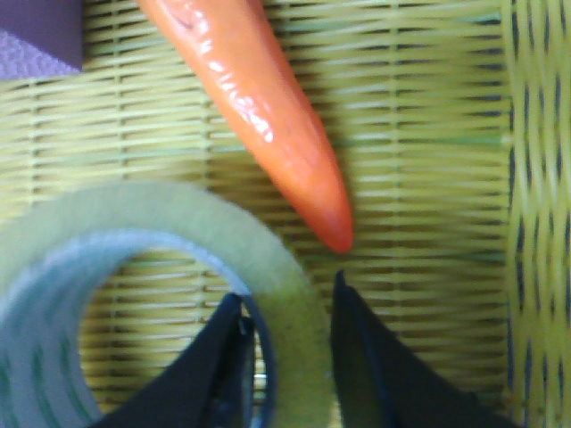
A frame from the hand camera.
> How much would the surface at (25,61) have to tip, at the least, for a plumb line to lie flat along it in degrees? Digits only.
1
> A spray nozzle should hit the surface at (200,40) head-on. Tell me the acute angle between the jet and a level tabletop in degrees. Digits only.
69
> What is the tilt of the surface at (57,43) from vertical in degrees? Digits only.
1
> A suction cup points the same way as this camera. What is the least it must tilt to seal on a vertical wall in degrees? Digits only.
82
